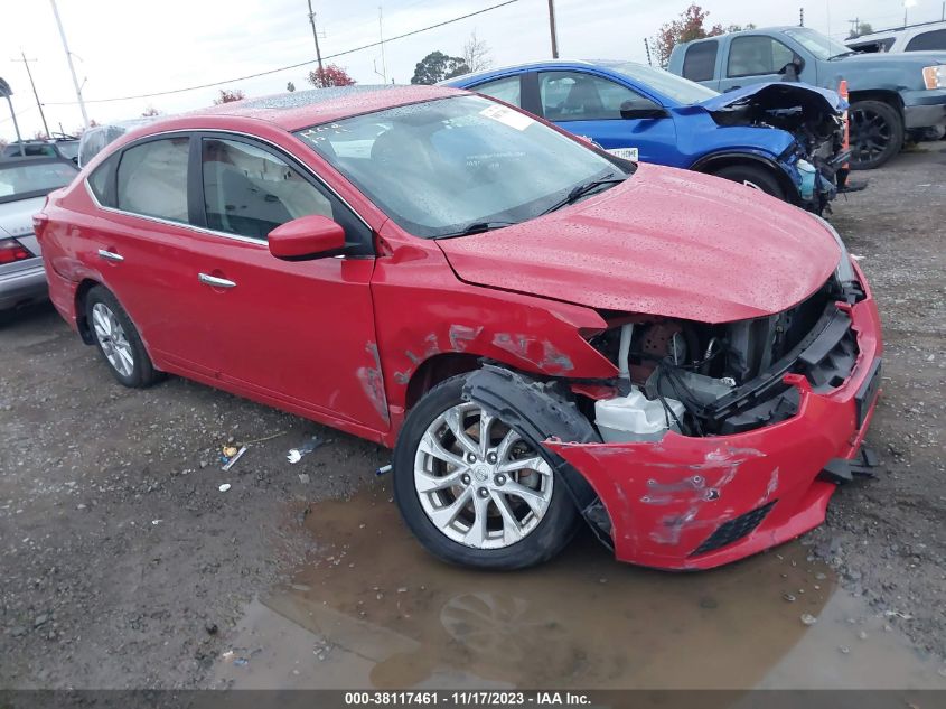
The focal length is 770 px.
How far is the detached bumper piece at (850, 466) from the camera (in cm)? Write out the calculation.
Edges: (823, 478), (873, 454)
Actual size ≈ 19.1 cm
Apparent size = √((873 - 823)² + (478 - 454)²) = 55 px
Depth = focal length · actual size / apparent size = 770 · 19.1 / 55 = 267.4 cm
